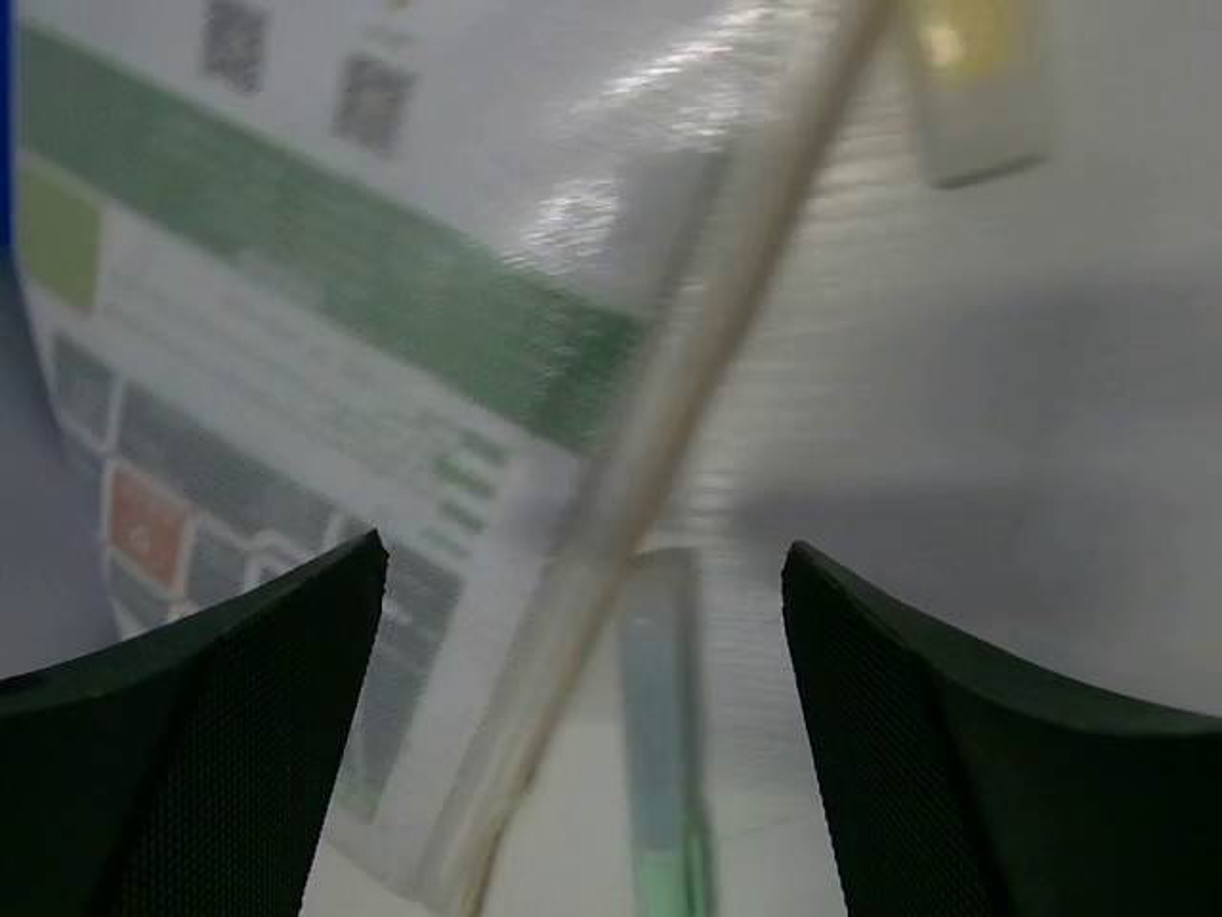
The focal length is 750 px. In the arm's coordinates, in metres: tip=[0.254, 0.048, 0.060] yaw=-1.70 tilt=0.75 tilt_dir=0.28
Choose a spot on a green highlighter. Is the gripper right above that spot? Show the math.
Green highlighter: at (659, 593)
Going straight down, the gripper lands at: (642, 503)
Gap right in the picture ≈ 0.004 m
Gap up in the picture ≈ -0.023 m
Picture right, in the arm's axes = (cos(yaw), sin(yaw)) = (cos(-1.70), sin(-1.70)) = (-0.129, -0.992)
Picture up, in the arm's axes = (-sin(yaw), cos(yaw)) = (0.992, -0.129)
Move = gap right × picture right + gap up × picture up = 0.004 × (-0.129, -0.992) + (-0.023) × (0.992, -0.129) = (-0.023, -0.001) m
New position = tip + move = (0.254, 0.048) + (-0.023, -0.001) = (0.231, 0.047) m
Length of the move = √((-0.023)² + (-0.001)²) = 0.023 m
Lined up (within 0.02 m)? 0.023 ≥ 0.02, so no
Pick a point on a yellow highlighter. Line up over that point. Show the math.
Yellow highlighter: at (978, 48)
Going straight down, the gripper lands at: (642, 503)
Gap right in the picture ≈ 0.066 m
Gap up in the picture ≈ 0.096 m
Picture right, in the arm's axes = (cos(yaw), sin(yaw)) = (cos(-1.70), sin(-1.70)) = (-0.129, -0.992)
Picture up, in the arm's axes = (-sin(yaw), cos(yaw)) = (0.992, -0.129)
Move = gap right × picture right + gap up × picture up = 0.066 × (-0.129, -0.992) + 0.096 × (0.992, -0.129) = (0.087, -0.078) m
New position = tip + move = (0.254, 0.048) + (0.087, -0.078) = (0.341, -0.030) m
Length of the move = √(0.087² + (-0.078)²) = 0.117 m
Already lined up (within 0.02 m)? 0.117 ≥ 0.02, so no
